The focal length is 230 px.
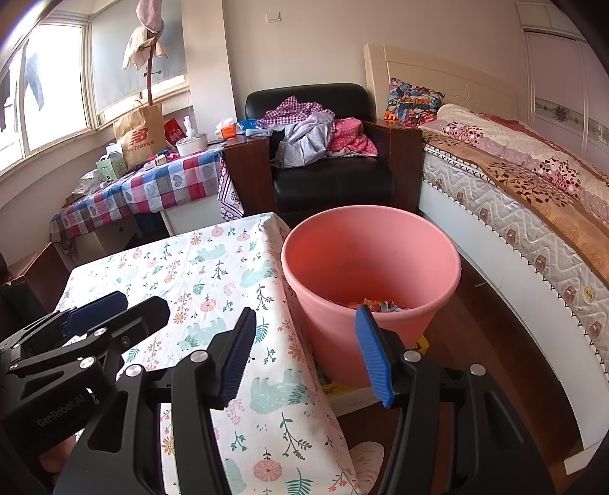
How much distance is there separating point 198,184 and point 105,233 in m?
0.78

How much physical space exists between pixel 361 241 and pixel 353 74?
1.55m

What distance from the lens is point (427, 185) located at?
1.04m

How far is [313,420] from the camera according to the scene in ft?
0.50

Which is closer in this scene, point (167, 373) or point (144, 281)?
point (167, 373)

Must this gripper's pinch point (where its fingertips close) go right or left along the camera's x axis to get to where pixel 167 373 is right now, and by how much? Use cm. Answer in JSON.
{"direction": "left", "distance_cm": 5.6}

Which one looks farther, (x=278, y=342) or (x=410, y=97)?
(x=410, y=97)

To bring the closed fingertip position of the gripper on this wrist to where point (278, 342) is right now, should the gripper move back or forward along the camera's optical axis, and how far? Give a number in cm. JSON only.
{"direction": "forward", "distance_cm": 9.0}

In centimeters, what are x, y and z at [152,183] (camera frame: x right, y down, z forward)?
(-71.0, -31.3, 89.0)

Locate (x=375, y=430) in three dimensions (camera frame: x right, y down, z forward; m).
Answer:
(0.176, 0.454, 0.447)

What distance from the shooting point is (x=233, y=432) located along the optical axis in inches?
5.89

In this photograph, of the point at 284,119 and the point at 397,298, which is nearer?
the point at 397,298

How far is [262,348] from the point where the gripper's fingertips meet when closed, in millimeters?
120

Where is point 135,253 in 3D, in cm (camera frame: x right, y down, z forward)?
(-34.5, 0.4, 38.5)

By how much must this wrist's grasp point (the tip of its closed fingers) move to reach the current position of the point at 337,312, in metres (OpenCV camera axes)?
(0.027, 0.018, 0.074)

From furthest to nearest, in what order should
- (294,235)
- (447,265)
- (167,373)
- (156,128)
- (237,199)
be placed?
(156,128) > (237,199) > (294,235) > (447,265) > (167,373)

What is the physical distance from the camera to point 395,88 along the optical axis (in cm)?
120.2

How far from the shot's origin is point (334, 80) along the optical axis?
131.0 centimetres

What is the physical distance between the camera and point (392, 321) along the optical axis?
0.625 feet

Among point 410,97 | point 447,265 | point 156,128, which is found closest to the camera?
point 447,265

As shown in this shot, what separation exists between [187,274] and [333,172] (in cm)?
84.1

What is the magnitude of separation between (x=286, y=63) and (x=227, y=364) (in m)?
1.74

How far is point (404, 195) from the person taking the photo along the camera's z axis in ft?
3.58

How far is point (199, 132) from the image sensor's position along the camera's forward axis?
1.30 m

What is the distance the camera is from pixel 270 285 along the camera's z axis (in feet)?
0.94

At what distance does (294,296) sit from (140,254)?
13.03 inches

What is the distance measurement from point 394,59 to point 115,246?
7.417 ft
